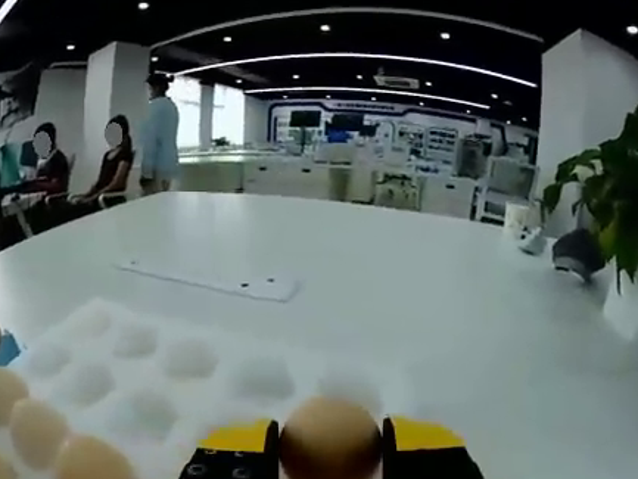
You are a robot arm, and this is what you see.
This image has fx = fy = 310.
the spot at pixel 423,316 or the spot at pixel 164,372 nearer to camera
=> spot at pixel 164,372
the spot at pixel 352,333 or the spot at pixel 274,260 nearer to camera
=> spot at pixel 352,333
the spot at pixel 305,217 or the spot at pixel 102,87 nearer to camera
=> spot at pixel 305,217
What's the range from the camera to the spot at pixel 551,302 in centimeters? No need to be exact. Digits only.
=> 36
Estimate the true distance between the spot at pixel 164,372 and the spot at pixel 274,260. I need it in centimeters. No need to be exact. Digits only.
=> 29
